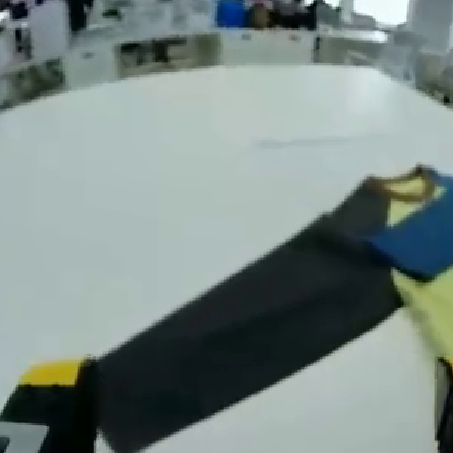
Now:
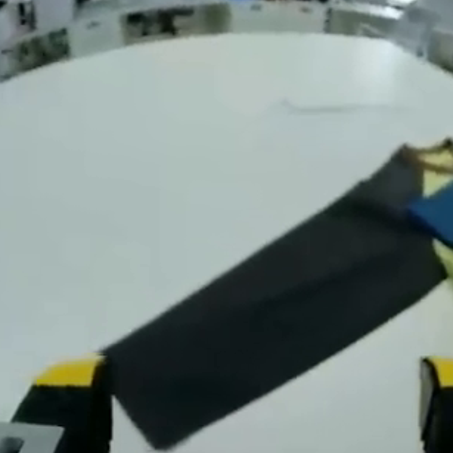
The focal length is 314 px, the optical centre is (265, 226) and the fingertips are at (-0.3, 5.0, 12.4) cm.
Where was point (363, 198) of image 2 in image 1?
[324, 231]
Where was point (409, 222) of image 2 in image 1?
[368, 253]
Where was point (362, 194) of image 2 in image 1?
[323, 227]
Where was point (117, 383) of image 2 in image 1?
[102, 391]
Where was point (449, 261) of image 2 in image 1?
[406, 290]
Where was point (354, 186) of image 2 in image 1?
[316, 220]
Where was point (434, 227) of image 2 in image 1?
[394, 257]
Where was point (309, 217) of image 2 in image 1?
[274, 248]
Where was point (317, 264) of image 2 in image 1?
[275, 295]
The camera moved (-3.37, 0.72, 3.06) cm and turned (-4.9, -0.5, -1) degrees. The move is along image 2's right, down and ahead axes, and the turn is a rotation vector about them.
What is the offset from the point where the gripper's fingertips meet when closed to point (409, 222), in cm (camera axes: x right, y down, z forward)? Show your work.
Same point in image 1: (368, 253)
Lens distortion: too large to triangulate
Depth ≈ 32.2 cm
Right of the camera ≈ 16.0 cm
Down from the camera ≈ -0.5 cm
Offset = (right, down, depth) − fingertips = (16.0, -0.5, 32.2) − (-0.3, 5.0, 12.4) = (16.3, -5.5, 19.8) cm
Would the fingertips close on that exact spot? no
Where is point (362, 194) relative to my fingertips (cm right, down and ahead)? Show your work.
Same point in image 1: (323, 227)
Lens distortion: small
Without the rotation = (323, 227) rotated by (4.9, 0.5, 1) degrees = (326, 201)
Parallax in x = 326 − 362 = -36 px
Pixels from centre = 326 − 265 = 61 px
Depth = (focal length × move right − pixels from centre × move ahead) / parallax = (314 × (-3.37) − 61 × 3.06) / (-36) = (-1058.18 − 186.66) / (-36) = -1244.84 / (-36) = 34.6 cm
Right of the camera ≈ 11.1 cm
Down from the camera ≈ -3.7 cm
Offset = (right, down, depth) − fingertips = (11.1, -3.7, 34.6) − (-0.3, 5.0, 12.4) = (11.4, -8.7, 22.2) cm
Would the fingertips close on that exact spot? no
